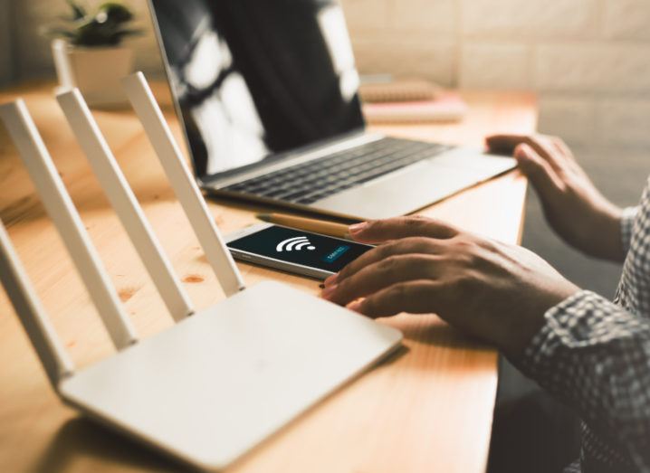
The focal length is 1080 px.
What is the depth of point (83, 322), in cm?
74.2
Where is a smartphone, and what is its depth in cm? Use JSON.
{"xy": [293, 249], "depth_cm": 83.5}
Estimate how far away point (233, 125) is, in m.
1.05
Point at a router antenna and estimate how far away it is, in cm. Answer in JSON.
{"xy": [125, 203], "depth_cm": 69.7}
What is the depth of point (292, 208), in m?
0.96
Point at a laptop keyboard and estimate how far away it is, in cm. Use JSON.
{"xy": [339, 170], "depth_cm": 106.2}
